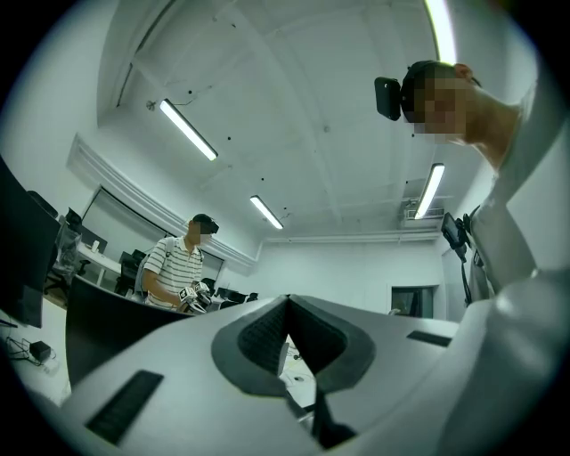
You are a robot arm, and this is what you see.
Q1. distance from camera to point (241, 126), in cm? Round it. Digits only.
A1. 192

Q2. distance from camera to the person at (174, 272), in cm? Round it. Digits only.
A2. 81

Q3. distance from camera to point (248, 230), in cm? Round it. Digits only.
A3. 433

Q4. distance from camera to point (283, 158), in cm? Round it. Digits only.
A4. 241

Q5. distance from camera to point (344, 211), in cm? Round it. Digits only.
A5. 338

